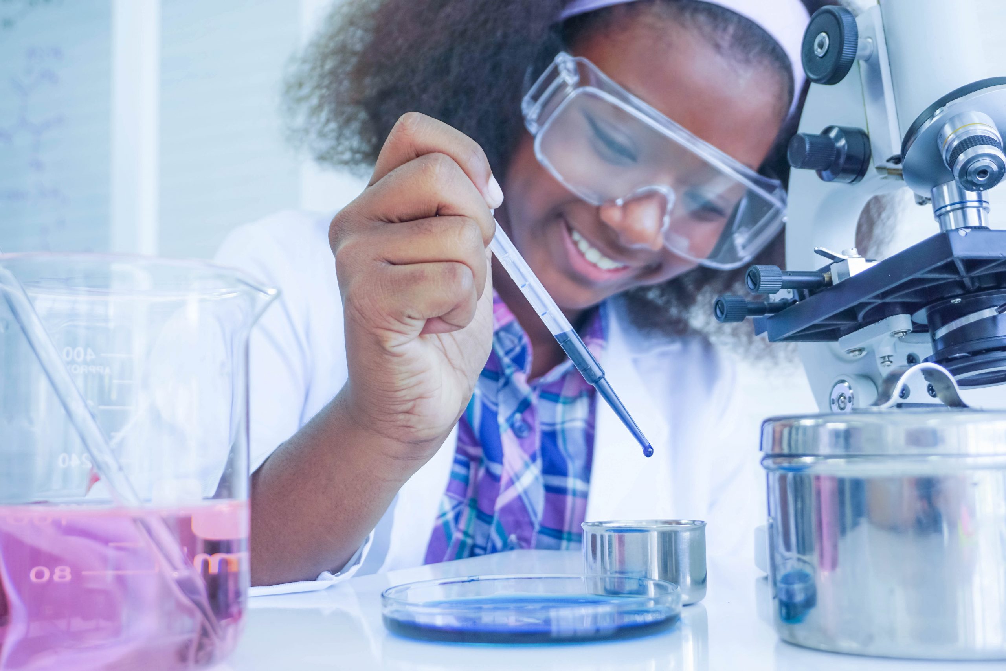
The petri dish vs the white lab coat, which is nearer the lens? Answer in JSON.
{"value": "petri dish"}

What depth would a depth sensor at the camera report for the glass pipette? In inches, please. Answer in JSON.
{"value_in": 19.0}

Not the length, the width: how wide is the glass pipette? In inches, please. Answer in JSON.
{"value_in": 0.3}

Give the 3D distance separating the white lab coat @ (x=620, y=473) and the metal cup @ (x=649, y=551). In inches, please. Answer in JSON.
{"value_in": 13.9}

